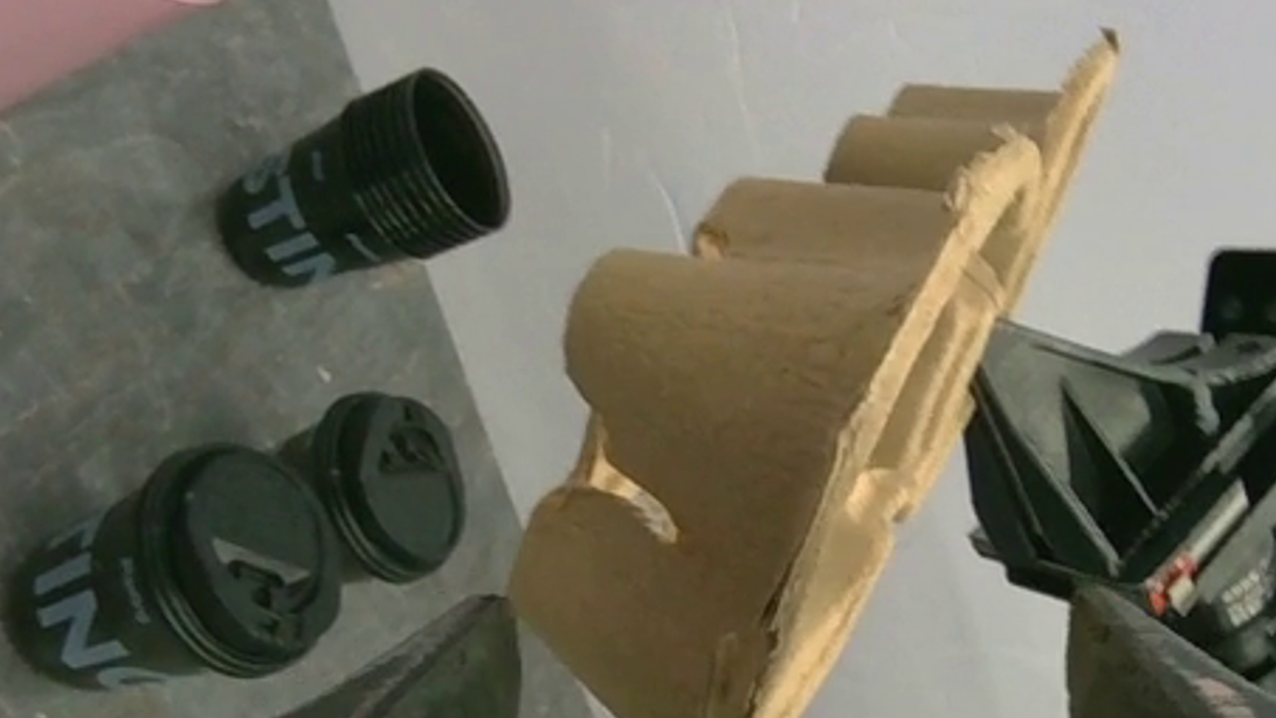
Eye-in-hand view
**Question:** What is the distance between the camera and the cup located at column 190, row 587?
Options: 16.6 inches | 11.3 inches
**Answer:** 16.6 inches

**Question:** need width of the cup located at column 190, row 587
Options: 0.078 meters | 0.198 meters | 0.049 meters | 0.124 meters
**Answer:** 0.078 meters

